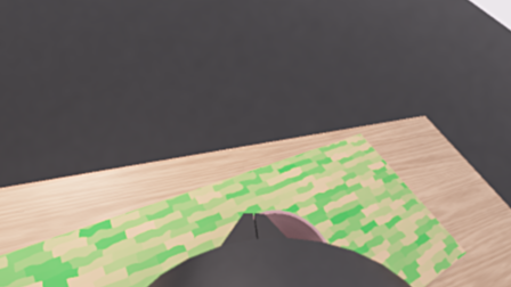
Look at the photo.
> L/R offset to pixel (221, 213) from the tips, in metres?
Left 0.027m
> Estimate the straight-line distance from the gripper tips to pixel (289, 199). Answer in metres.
0.206m
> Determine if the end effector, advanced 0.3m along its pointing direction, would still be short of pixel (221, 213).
No
